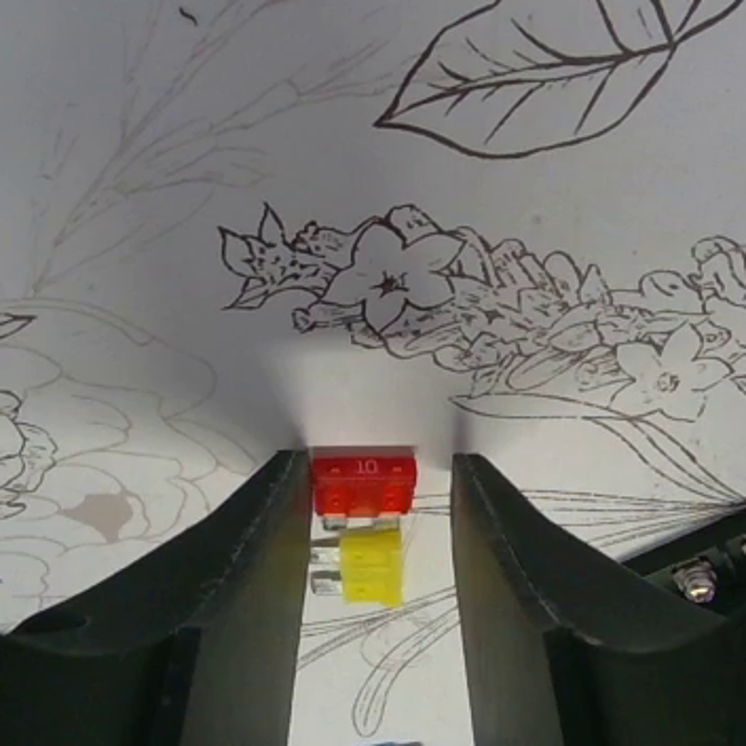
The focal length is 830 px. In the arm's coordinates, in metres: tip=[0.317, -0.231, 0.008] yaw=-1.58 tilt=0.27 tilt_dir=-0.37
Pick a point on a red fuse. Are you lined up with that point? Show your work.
Red fuse: at (358, 482)
Going straight down, the gripper lands at: (350, 463)
Error right in the image ≈ 0.001 m
Error up in the image ≈ -0.005 m
Image right, in the arm's axes = (cos(yaw), sin(yaw)) = (cos(-1.58), sin(-1.58)) = (-0.009, -1.000)
Image up, in the arm's axes = (-sin(yaw), cos(yaw)) = (1.000, -0.009)
Move = error right · image right + error up · image up = 0.001 · (-0.009, -1.000) + (-0.005) · (1.000, -0.009) = (-0.005, -0.001) m
Target = tip + move = (0.317, -0.231) + (-0.005, -0.001) = (0.312, -0.232) m
Length of the move = √((-0.005)² + (-0.001)²) = 0.005 m
Lined up (within 0.02 m)? 0.005 < 0.02, so yes
